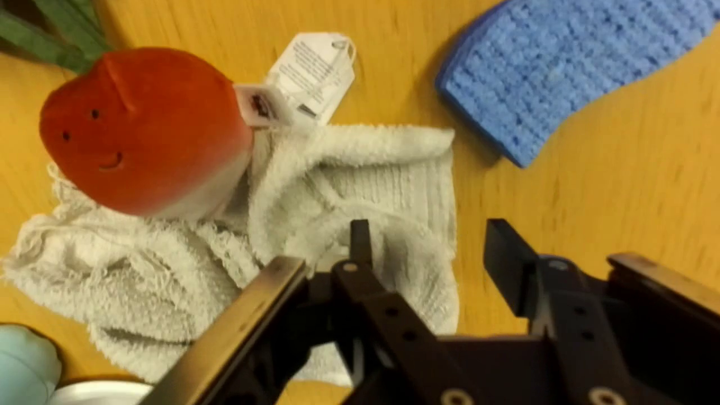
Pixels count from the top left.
Prompt: Compared with the spot at pixel (256, 378), is the crumpled off-white towel at pixel (140, 286) closer to the camera? True or false?
Response: false

Prompt: Distance between the red plush radish at pixel (147, 135) and the crumpled off-white towel at pixel (140, 286) please
Reply in plain English.
Response: My estimate is 3.9 inches.

Prompt: what depth is the blue sponge at pixel (553, 70) at
Reply in plain English.
Response: Roughly 7.3 inches.

Prompt: Compute the depth of the yellow wooden table at pixel (635, 196) in camera coordinates. Reply in plain English.
Response: Roughly 9.5 inches.

Prompt: which one closer to camera, the red plush radish at pixel (147, 135) or the spot at pixel (588, 372)? Reply in plain English.
Response: That would be the spot at pixel (588, 372).

Prompt: Camera distance of the spot at pixel (253, 126)? Reply in plain English.
Response: Estimated at 7.0 inches.

Prompt: What depth would a depth sensor at the camera report for the spot at pixel (614, 181)? Reply in plain English.
Response: The camera is 9.3 inches from the spot at pixel (614, 181).

